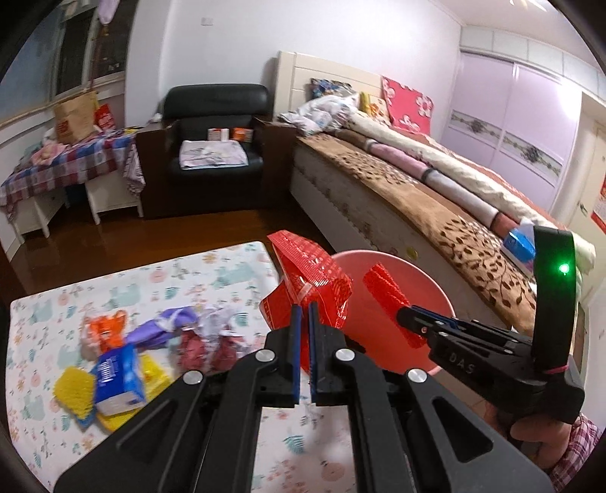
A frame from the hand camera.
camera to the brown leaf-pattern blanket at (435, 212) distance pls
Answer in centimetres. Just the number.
61.9
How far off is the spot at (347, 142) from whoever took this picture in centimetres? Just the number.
121.5
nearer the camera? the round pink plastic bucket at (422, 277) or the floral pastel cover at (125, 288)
floral pastel cover
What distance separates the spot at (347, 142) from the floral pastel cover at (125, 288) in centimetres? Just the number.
127.0
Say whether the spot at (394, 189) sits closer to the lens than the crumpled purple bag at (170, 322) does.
no
